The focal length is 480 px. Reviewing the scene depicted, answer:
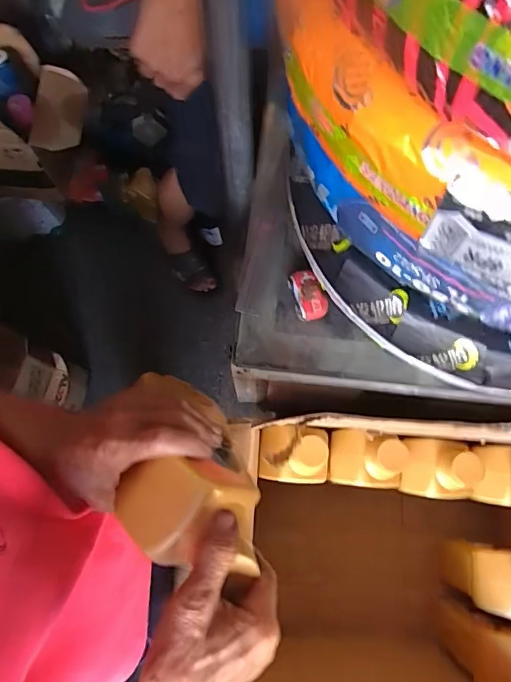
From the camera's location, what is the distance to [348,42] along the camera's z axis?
215mm

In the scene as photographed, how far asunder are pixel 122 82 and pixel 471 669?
141.3 centimetres

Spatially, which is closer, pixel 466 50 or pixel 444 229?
pixel 466 50

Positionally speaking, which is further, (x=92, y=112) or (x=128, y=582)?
(x=92, y=112)

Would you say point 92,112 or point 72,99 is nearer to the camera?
point 72,99

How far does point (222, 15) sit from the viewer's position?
0.318m

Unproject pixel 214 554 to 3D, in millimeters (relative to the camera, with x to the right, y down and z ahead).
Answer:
(-25, 132, 295)

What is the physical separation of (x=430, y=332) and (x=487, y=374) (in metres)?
0.055

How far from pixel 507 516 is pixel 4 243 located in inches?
61.59

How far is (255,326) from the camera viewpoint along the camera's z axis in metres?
0.453

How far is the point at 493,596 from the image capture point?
59.4 cm

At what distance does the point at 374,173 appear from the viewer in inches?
9.17

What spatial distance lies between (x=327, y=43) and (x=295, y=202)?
20.1 cm

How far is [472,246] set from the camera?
0.743 ft

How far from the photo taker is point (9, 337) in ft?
2.961

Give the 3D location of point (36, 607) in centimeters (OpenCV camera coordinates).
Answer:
(-12.8, 15.6, 27.9)

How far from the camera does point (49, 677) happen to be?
1.193 feet

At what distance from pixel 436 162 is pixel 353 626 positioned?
2.397ft

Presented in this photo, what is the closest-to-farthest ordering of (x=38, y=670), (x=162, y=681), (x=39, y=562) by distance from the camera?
1. (x=162, y=681)
2. (x=39, y=562)
3. (x=38, y=670)

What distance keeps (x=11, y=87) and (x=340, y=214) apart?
3.592 ft

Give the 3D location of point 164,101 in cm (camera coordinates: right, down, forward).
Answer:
(-24.1, -63.3, 126.5)

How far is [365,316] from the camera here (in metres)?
0.393

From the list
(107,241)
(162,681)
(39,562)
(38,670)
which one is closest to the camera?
(162,681)
